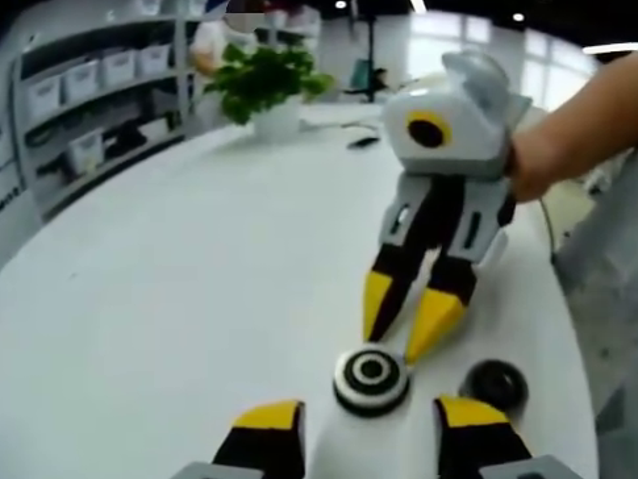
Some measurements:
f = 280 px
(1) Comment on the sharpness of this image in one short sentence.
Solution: The image is soft and somewhat blurry, especially in the background.
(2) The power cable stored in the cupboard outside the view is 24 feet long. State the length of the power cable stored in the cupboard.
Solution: 24 feet
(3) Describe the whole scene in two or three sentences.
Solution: A person's arm holds a white and grey gripper with black and yellow jaws over a white table, its tips beside a round object with black and white rings. A dark round object sits nearby, and two more yellow-tipped jaws show at the bottom edge. Behind the table are a leafy potted plant, shelves of pale bins and bright windows.
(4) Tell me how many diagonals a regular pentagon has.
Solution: A regular pentagon has five diagonals.
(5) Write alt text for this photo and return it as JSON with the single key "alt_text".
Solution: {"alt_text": "Wide-angle view of a white table where a hand-held gripper with yellow-tipped jaws reaches toward a small round black-and-white object."}
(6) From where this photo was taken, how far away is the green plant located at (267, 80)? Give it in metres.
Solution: Approx. 0.639 m.
